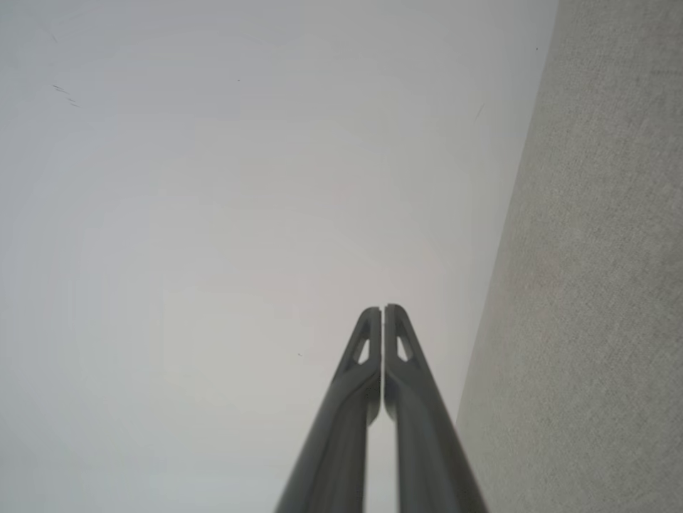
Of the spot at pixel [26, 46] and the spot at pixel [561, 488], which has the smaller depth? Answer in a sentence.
The spot at pixel [561, 488] is nearer.
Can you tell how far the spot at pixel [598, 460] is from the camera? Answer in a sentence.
The camera is 7.6in from the spot at pixel [598, 460].
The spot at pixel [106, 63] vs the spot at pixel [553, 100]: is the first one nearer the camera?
nope
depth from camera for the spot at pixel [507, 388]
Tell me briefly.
Looks like 13.3in.
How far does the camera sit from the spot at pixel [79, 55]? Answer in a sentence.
The spot at pixel [79, 55] sits about 18.3in away.
